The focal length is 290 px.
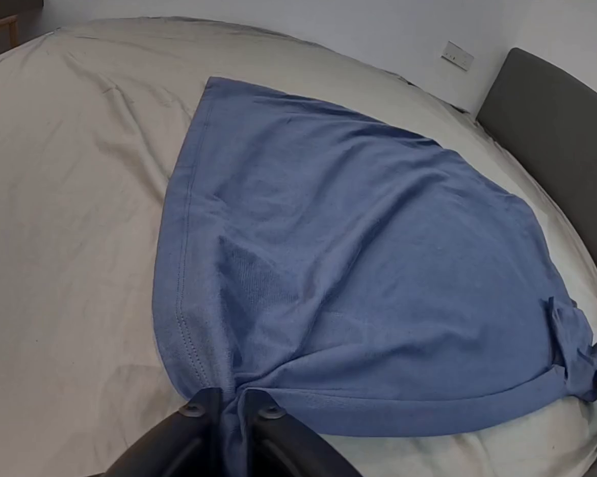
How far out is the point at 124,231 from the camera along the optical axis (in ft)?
0.60

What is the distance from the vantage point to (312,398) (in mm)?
140

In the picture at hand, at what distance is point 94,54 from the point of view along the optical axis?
0.46m

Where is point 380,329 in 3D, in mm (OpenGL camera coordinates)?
(58, -61, -191)

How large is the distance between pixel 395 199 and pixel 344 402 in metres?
0.22

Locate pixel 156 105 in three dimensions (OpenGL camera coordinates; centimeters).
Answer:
(-17.8, 18.3, -32.8)

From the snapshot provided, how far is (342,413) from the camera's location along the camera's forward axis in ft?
0.46

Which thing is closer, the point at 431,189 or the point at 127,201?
the point at 127,201

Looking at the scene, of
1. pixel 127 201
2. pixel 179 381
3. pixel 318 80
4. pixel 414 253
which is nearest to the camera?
pixel 179 381

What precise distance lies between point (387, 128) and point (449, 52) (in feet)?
3.83

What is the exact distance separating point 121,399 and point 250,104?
1.291ft

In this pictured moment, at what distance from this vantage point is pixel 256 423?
0.243 ft

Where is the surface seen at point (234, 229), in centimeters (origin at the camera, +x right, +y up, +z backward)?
(-4.6, 0.7, -20.7)

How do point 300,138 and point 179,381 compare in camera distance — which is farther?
point 300,138

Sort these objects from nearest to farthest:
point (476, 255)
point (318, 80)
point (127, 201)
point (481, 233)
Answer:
point (127, 201), point (476, 255), point (481, 233), point (318, 80)

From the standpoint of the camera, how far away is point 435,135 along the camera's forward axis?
659mm

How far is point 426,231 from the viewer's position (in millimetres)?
301

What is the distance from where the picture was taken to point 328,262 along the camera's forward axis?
0.21m

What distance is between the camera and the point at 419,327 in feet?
0.67

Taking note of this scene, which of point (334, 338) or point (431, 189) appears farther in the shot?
point (431, 189)

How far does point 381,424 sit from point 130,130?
0.35 meters

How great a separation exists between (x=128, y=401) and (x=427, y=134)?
2.414 feet

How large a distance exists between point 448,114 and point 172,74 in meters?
1.05
